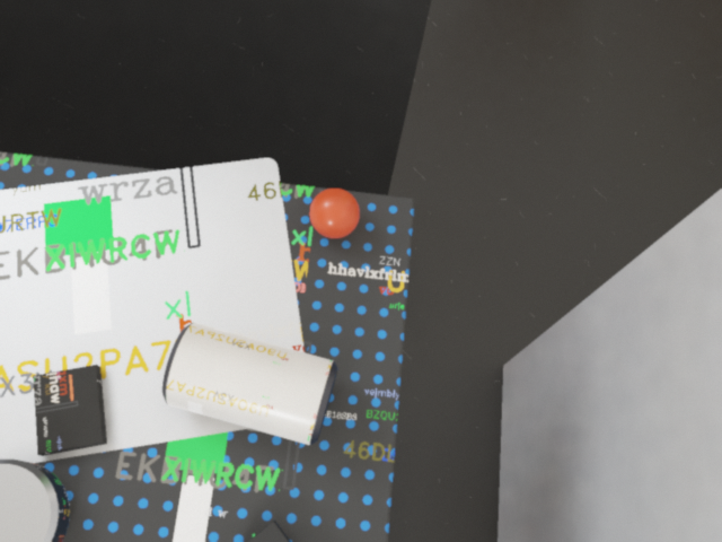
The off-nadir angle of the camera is 19°.
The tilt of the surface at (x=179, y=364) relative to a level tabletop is 10°.
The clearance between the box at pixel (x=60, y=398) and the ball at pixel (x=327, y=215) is 209 millimetres.
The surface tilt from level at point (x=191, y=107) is 90°.
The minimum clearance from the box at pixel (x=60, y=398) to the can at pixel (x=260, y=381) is 55 millimetres.
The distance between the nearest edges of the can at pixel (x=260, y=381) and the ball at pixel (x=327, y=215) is 106 millimetres.
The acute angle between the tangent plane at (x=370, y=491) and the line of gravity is 90°.
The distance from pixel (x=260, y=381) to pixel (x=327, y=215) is 154 millimetres.
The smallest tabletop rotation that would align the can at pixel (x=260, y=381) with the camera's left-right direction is 15°.
